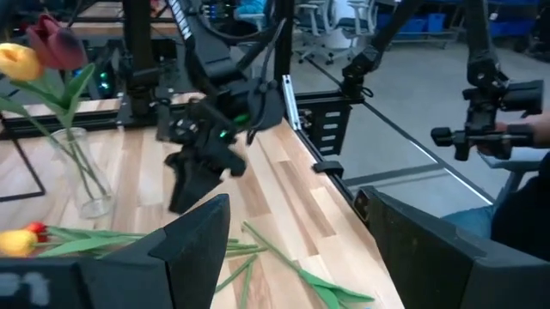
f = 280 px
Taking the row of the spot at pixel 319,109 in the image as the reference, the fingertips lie below it.
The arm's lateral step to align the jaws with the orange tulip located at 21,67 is 9.2 inches left.
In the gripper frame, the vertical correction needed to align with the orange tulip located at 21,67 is 1.8 inches up.
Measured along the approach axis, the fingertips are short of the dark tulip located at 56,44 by 6.5 inches.
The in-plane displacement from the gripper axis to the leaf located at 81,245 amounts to 10.8 inches left and 7.2 inches down.
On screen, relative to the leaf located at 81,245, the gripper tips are higher.
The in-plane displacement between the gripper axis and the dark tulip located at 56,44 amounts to 8.1 inches left and 2.6 inches up.
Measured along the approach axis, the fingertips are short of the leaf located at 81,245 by 8.3 inches.
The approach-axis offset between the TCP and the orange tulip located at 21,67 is 6.2 inches.
